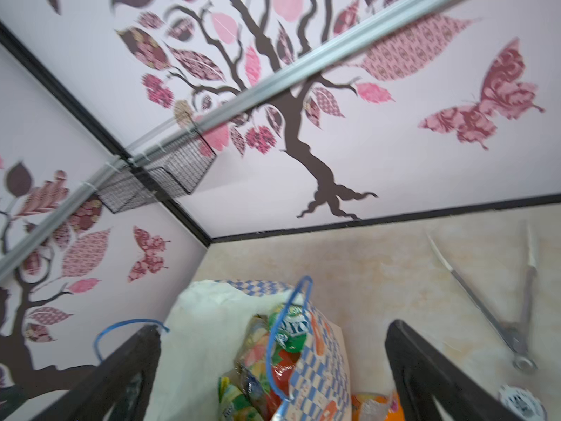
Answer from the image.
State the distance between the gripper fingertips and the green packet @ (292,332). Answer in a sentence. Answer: The gap from the gripper tips to the green packet @ (292,332) is around 0.344 m.
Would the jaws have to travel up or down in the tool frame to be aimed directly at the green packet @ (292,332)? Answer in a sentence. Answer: To aim directly at the green packet @ (292,332), the end effector must shift, in its own frame, down.
